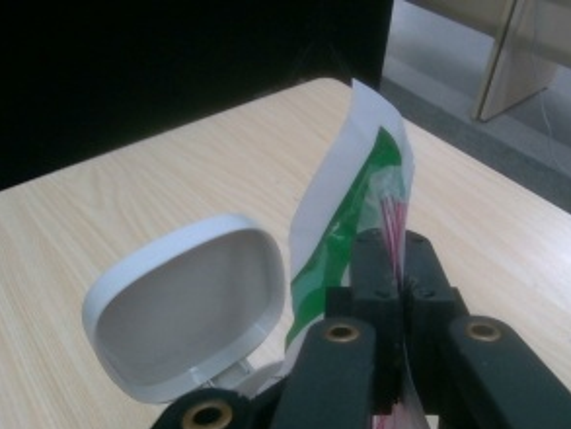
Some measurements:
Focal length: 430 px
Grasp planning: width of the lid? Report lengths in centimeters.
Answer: Width-wise, the lid comes in at 7.5 cm.
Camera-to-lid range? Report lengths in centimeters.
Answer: The lid is at a depth of 16.1 cm.
